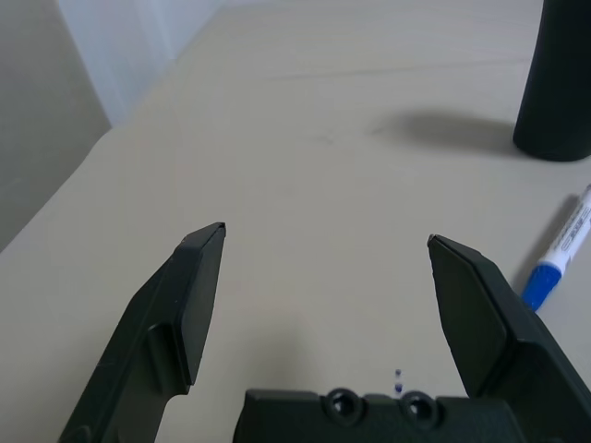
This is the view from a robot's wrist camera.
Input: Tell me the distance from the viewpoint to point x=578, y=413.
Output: ~66 millimetres
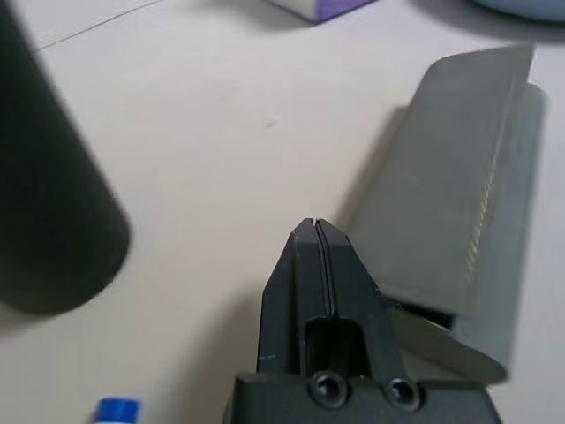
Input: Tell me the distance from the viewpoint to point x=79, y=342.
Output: ~139 millimetres
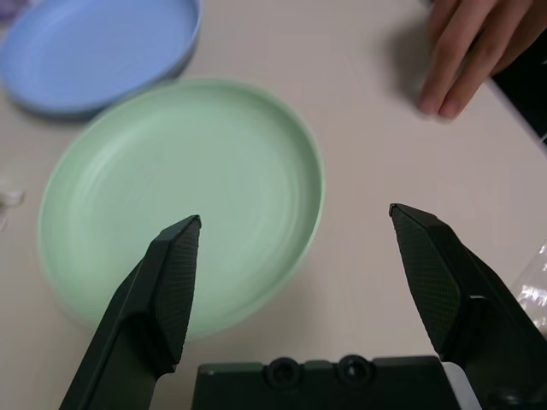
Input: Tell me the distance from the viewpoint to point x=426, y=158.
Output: ~245 millimetres
